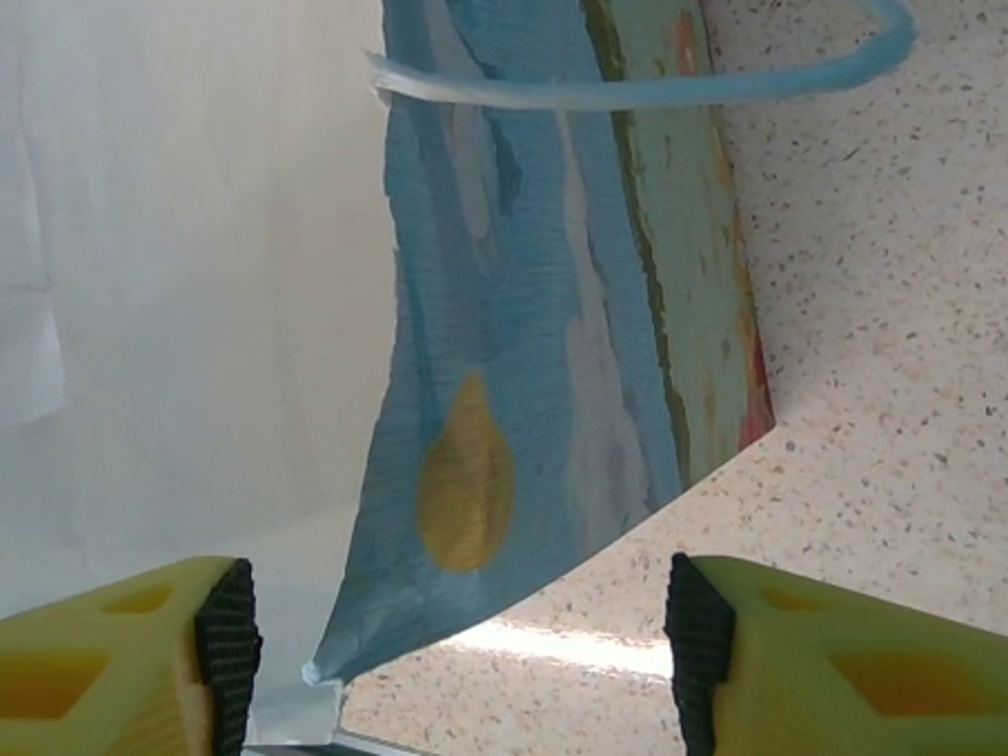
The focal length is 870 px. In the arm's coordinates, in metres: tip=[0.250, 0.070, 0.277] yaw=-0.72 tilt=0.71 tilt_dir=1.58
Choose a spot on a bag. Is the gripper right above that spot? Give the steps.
Bag: pixel (557, 287)
Going straight down, the gripper lands at: (812, 392)
Offset right in the picture ≈ -0.020 m
Offset up in the picture ≈ 0.035 m
Picture right, in the arm's axes = (cos(yaw), sin(yaw)) = (cos(-0.72), sin(-0.72)) = (0.752, -0.659)
Picture up, in the arm's axes = (-sin(yaw), cos(yaw)) = (0.659, 0.752)
Move = offset right × picture right + offset up × picture up = -0.020 × (0.752, -0.659) + 0.035 × (0.659, 0.752) = (0.008, 0.040) m
Goal = tip + move = (0.250, 0.070) + (0.008, 0.040) = (0.258, 0.110) m
Length of the move = √(0.008² + 0.040²) = 0.041 m
Lined up (within 0.02 m)? 0.041 ≥ 0.02, so no
